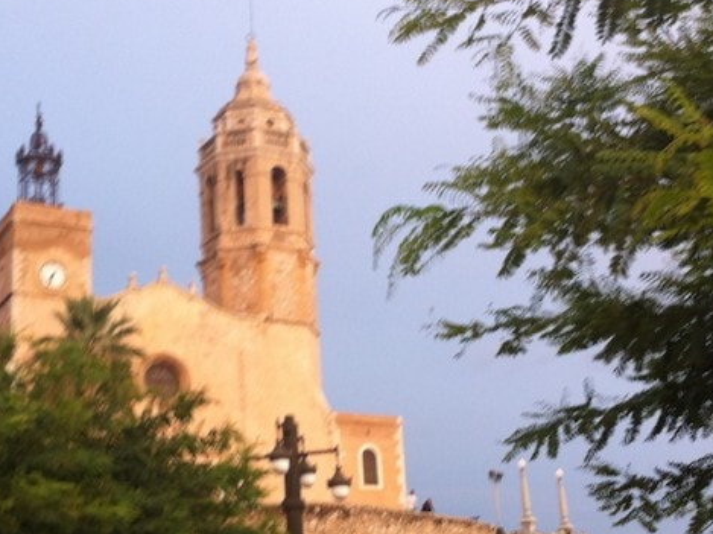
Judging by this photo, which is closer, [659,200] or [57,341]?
[659,200]

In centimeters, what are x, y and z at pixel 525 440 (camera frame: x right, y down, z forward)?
(77, 79, 605)

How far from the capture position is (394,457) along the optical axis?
57642mm

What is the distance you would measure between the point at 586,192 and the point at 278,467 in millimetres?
11038

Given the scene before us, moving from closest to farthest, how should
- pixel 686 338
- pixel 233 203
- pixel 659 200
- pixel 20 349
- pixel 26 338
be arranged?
pixel 659 200
pixel 686 338
pixel 26 338
pixel 20 349
pixel 233 203

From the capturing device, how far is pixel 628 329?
535 centimetres

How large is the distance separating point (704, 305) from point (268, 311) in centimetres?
4991

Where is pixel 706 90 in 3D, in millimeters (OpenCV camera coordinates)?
(1442, -727, 5592)

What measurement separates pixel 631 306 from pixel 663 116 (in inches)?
56.1

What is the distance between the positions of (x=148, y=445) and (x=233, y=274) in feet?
124

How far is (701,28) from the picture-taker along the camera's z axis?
583cm

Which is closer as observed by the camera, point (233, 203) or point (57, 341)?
point (57, 341)

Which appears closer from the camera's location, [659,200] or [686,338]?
[659,200]

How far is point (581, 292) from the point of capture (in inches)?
220

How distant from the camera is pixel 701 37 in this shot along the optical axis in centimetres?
583

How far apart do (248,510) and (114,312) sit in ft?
96.8

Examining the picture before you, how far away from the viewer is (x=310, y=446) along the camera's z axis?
51.9m

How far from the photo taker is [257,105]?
5862cm

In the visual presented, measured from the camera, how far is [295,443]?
17.6 meters

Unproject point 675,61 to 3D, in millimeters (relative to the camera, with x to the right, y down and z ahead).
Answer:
(1353, -870, 5744)

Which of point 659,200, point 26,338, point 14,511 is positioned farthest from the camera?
point 26,338

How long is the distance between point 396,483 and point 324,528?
13404mm

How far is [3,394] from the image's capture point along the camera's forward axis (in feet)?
49.6
